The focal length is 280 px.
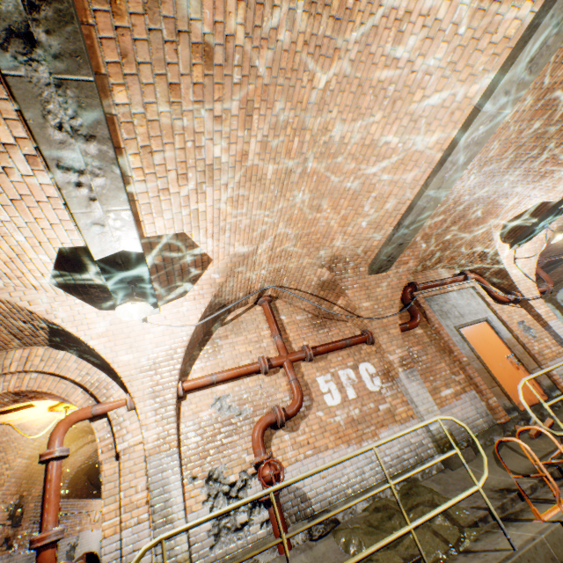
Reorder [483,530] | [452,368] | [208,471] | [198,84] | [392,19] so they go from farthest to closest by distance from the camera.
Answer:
[452,368] > [208,471] > [483,530] > [392,19] > [198,84]

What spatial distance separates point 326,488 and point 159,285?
4.42 metres

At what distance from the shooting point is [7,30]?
73.1 inches

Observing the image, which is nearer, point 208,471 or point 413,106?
point 413,106

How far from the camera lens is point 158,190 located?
3.35 meters

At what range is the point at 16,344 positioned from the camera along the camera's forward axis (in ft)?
16.7

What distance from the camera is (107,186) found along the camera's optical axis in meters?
2.89

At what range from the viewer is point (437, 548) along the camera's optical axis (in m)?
3.34

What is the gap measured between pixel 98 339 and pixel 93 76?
3896 mm

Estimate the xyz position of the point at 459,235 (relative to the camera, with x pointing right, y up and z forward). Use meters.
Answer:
(4.72, 1.22, 7.46)

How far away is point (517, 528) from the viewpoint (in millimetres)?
3258

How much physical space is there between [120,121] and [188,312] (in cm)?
327

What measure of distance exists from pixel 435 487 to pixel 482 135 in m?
5.64

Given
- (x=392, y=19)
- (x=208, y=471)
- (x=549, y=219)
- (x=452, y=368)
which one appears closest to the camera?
(x=392, y=19)

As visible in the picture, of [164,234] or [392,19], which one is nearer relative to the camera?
[392,19]

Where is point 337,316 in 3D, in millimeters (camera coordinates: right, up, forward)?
(1382, -860, 6965)

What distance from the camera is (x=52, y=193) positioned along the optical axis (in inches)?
115

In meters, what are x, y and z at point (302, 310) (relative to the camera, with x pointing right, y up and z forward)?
(0.50, -0.70, 6.88)

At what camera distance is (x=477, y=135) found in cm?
407

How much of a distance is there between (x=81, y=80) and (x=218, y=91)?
1.21 meters

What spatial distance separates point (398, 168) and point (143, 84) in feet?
12.0

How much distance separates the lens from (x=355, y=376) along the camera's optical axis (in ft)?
20.0
